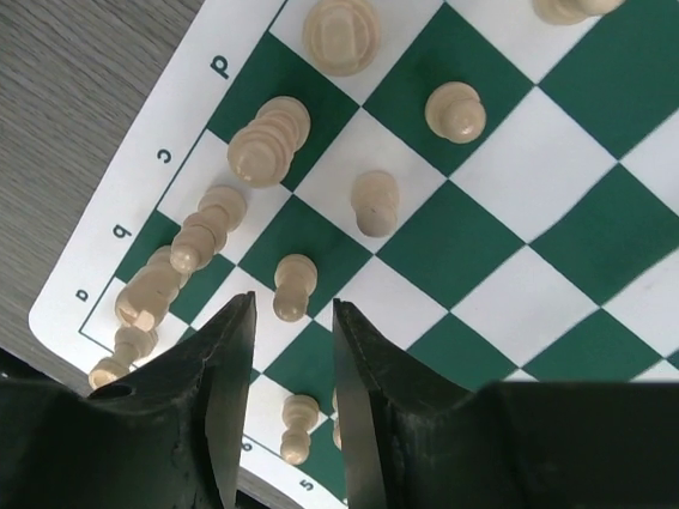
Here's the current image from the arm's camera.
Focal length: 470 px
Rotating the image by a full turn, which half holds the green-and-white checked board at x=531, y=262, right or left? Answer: right
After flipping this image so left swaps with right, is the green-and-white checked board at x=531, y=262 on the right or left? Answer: left
